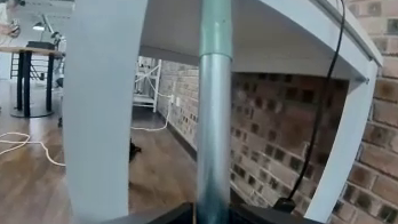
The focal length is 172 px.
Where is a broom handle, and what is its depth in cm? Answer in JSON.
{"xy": [210, 96], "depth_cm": 9.4}
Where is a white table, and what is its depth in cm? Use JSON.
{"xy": [114, 62], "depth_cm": 10.6}
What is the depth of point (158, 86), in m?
2.727
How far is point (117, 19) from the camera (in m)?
0.099
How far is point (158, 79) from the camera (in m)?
2.716
